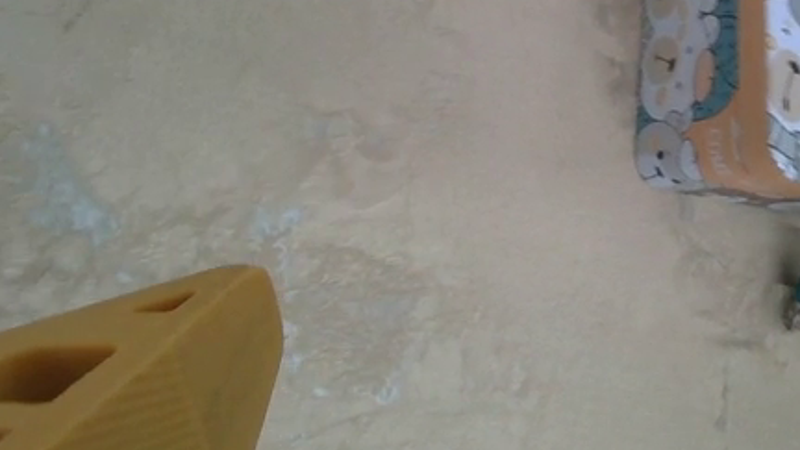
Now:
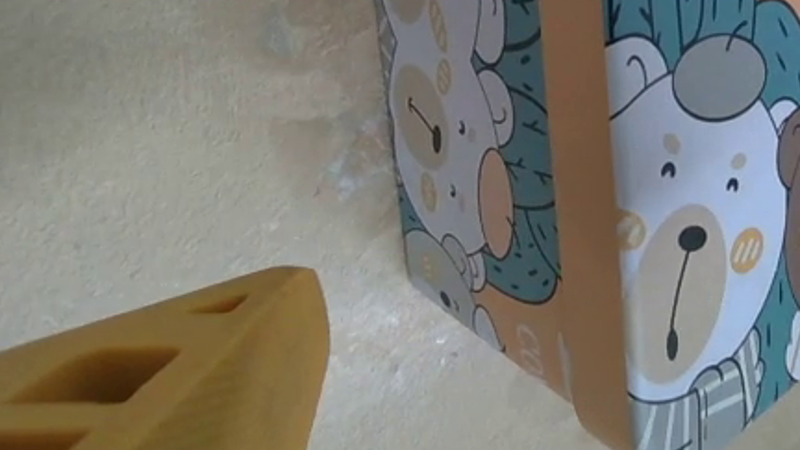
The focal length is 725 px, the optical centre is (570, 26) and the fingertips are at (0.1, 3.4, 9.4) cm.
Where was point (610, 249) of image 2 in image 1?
[762, 50]
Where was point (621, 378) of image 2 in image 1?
[763, 103]
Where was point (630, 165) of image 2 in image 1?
[771, 18]
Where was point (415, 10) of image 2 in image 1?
[669, 10]
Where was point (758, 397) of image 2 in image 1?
out of view
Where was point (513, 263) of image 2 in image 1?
[710, 99]
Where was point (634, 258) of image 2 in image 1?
[771, 53]
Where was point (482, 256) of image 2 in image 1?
[691, 108]
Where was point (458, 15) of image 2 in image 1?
[694, 0]
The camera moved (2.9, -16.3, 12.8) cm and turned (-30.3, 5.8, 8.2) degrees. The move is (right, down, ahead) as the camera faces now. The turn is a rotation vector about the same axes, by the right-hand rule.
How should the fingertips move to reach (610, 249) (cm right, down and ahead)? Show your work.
In image 1: (762, 50)
Lens distortion: small
Corrected for the turn = (762, 50) rotated by (30.3, -5.8, -8.2) degrees = (677, -388)
Parallax in y = -388 - 249 = -637 px
Pixels from centre = -388 - 26 = -414 px
Depth = (focal length * move down - pixels from centre * move ahead) / parallax = (725 * (-16.3) - (-414) * 12.8) / (-637) = (-11817.5 - (-5299.2)) / (-637) = -6518.3 / (-637) = 10.2 cm
Right of the camera = (x - centre x) * depth / focal length = (610 - 570) * 10.2 / 725 = 0.6 cm
Down from the camera = (y - centre y) * depth / focal length = (249 - 26) * 10.2 / 725 = 3.1 cm
From the fingertips = (right, down, depth) - fingertips = (0.6, 3.1, 10.2) - (0.1, 3.4, 9.4) = (0.5, -0.3, 0.8) cm
Between the fingers? maybe
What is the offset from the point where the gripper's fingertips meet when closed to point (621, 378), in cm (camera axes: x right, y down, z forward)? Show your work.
In image 1: (763, 103)
Lens distortion: small
Corrected for the turn = (763, 103) rotated by (30.3, -5.8, -8.2) degrees = (680, -323)
Parallax in y = -323 - 378 = -701 px
Pixels from centre = -323 - 26 = -349 px
Depth = (focal length * move down - pixels from centre * move ahead) / parallax = (725 * (-16.3) - (-349) * 12.8) / (-701) = (-11817.5 - (-4467.2)) / (-701) = -7350.3 / (-701) = 10.5 cm
Right of the camera = (x - centre x) * depth / focal length = (621 - 570) * 10.5 / 725 = 0.7 cm
Down from the camera = (y - centre y) * depth / focal length = (378 - 26) * 10.5 / 725 = 5.1 cm
From the fingertips = (right, down, depth) - fingertips = (0.7, 5.1, 10.5) - (0.1, 3.4, 9.4) = (0.6, 1.7, 1.1) cm
Between the fingers? no
